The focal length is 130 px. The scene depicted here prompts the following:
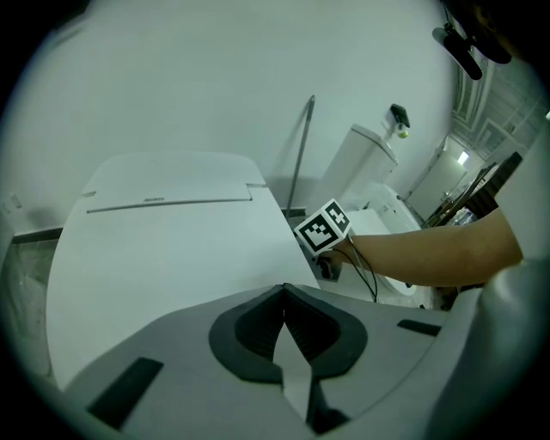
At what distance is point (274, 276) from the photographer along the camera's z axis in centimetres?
16.5

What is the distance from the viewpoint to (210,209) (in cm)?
19.7

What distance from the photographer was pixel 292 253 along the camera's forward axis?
19.6 cm

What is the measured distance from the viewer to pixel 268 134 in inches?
20.14

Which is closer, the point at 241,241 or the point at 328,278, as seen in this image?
the point at 241,241

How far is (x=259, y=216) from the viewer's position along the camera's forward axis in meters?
0.223

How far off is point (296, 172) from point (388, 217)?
109.2 cm

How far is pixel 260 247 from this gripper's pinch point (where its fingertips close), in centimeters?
8.6

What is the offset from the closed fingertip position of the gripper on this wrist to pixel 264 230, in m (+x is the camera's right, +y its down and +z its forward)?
(-0.034, -0.037, 0.096)

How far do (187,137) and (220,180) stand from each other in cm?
34.7

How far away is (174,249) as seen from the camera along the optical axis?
0.453ft

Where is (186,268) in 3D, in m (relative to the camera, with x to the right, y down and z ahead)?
(-0.112, 0.058, 0.132)

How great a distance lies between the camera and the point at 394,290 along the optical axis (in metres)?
0.294

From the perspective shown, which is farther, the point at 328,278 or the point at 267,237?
the point at 328,278

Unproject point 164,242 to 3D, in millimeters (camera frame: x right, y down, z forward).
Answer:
(-152, 30, 137)

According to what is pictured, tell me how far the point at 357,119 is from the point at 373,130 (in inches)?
8.84

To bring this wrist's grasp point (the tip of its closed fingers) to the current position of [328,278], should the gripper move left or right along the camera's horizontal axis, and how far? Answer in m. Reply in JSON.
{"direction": "right", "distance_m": 0.095}

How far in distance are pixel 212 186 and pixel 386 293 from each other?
553mm

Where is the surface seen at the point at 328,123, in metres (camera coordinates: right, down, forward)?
(0.248, -0.500, 0.560)

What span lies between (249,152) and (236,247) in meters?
0.511

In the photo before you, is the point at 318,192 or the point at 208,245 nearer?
the point at 208,245

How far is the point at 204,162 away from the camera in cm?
26.3

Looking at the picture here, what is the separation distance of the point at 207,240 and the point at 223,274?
53mm

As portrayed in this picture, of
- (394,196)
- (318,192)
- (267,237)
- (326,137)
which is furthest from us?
(394,196)

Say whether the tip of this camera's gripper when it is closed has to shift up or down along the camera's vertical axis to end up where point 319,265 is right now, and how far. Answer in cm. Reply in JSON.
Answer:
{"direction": "down", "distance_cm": 3.9}

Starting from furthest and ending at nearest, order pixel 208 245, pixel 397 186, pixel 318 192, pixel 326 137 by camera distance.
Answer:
pixel 397 186
pixel 326 137
pixel 318 192
pixel 208 245

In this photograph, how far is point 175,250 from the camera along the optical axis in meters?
0.138
